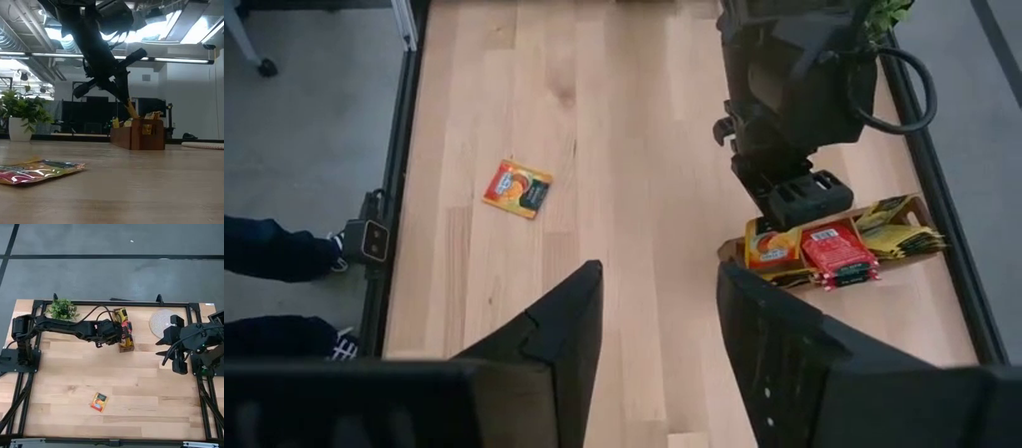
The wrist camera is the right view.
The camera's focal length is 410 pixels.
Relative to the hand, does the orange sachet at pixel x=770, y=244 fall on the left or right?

right

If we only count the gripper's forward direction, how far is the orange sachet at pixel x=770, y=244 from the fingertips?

12.9 in

